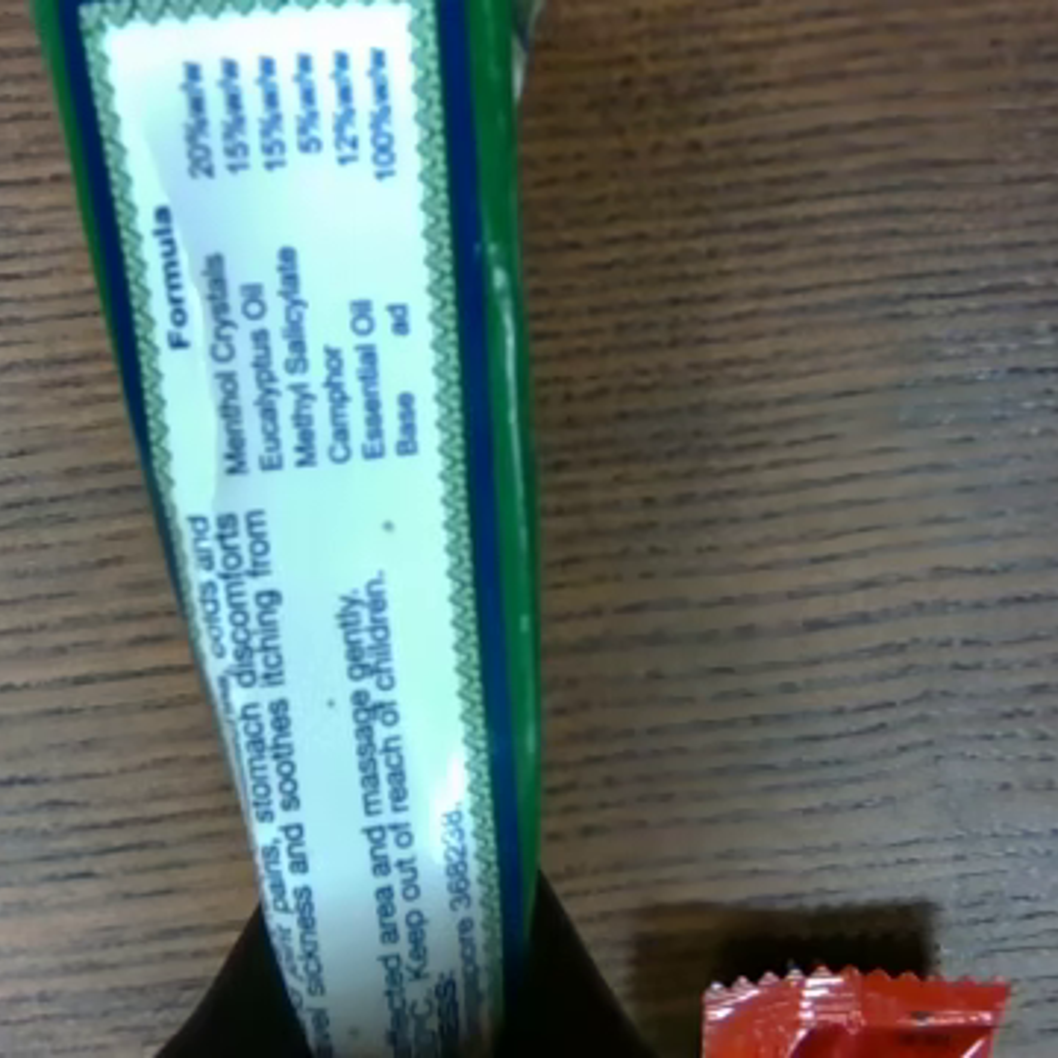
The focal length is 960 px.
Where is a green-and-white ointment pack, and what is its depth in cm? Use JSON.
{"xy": [321, 442], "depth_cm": 5.3}
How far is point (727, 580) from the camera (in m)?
0.097
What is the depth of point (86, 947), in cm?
10.3
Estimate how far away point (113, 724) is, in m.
0.098
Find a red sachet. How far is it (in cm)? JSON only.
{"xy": [850, 1015], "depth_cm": 9.9}
